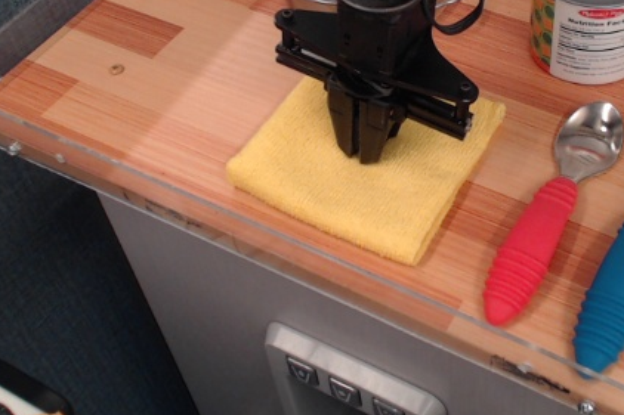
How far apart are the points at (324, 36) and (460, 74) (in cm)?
6.6
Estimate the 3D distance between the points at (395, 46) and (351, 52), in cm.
2.3
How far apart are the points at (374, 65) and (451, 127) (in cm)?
4.7
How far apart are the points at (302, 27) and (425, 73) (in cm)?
6.3
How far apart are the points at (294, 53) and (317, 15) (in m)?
0.02
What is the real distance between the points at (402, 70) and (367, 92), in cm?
2.9
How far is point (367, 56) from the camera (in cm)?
40.1
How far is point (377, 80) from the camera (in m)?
0.43
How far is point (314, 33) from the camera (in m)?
0.42
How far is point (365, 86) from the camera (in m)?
0.43
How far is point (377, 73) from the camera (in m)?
0.41
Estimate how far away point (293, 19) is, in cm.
42.3
